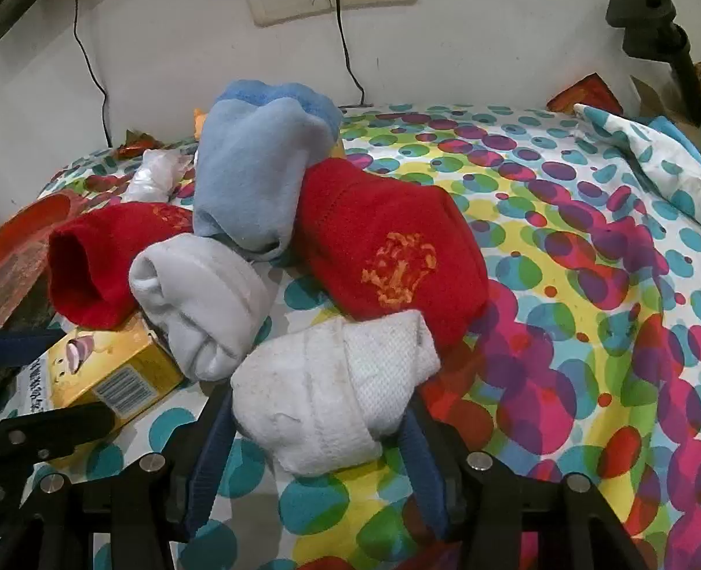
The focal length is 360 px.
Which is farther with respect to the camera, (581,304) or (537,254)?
(537,254)

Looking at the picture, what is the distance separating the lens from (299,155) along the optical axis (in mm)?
160

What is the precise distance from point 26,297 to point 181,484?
206 mm

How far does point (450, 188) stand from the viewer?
22.2cm

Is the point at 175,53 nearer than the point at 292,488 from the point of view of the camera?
No

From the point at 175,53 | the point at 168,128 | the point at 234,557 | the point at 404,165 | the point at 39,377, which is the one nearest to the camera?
the point at 234,557

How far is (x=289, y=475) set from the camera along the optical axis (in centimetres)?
11.3

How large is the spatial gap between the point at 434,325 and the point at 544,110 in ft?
1.083

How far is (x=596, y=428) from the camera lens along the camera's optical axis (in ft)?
0.336

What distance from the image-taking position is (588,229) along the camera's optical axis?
177 mm

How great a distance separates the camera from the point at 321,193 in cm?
15.9

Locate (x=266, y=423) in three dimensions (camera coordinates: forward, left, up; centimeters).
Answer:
(9.8, 2.5, -4.1)

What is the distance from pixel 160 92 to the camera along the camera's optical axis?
36.5 cm

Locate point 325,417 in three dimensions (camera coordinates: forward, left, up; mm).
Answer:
(96, 7, -38)

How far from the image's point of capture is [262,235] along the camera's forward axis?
14.0cm

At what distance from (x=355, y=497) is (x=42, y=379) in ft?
0.501

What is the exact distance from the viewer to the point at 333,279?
0.150 meters

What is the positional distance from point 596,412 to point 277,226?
0.489ft

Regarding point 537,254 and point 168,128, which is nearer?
point 537,254

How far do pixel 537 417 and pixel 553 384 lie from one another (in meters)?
0.016

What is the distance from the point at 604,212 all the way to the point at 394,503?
210mm

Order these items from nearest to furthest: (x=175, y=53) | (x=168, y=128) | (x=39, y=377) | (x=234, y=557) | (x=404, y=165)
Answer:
(x=234, y=557), (x=39, y=377), (x=404, y=165), (x=175, y=53), (x=168, y=128)

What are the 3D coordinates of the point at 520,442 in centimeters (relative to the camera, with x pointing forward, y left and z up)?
(10.1, -5.8, -5.1)
